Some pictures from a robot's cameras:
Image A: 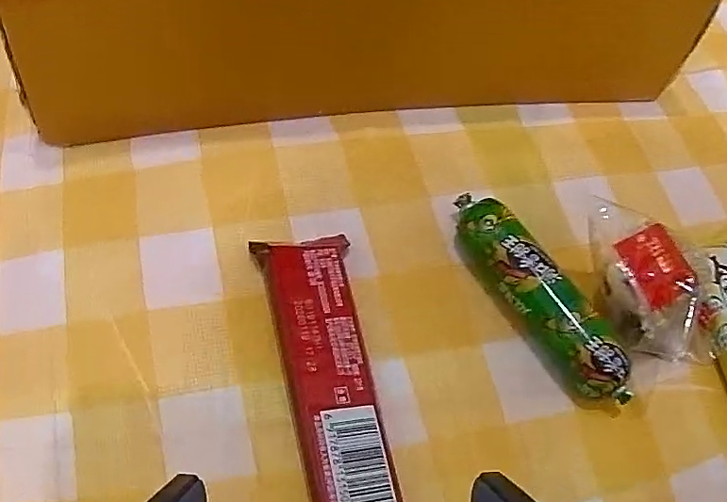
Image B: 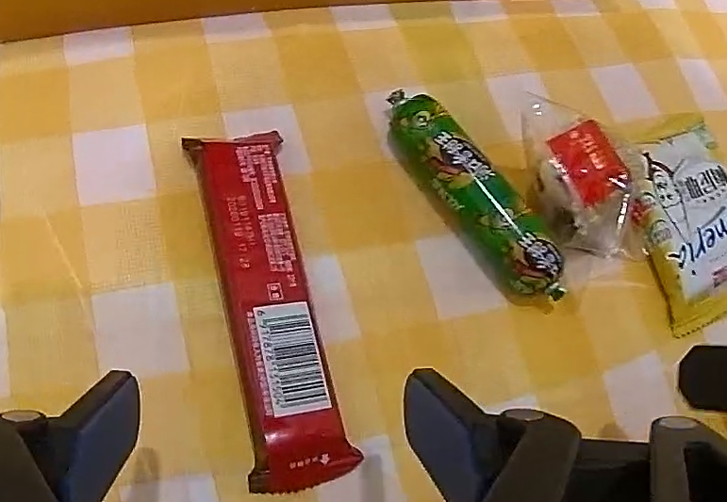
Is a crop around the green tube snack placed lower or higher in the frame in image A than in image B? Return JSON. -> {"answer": "lower"}
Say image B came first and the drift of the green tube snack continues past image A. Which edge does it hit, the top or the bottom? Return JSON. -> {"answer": "the bottom"}
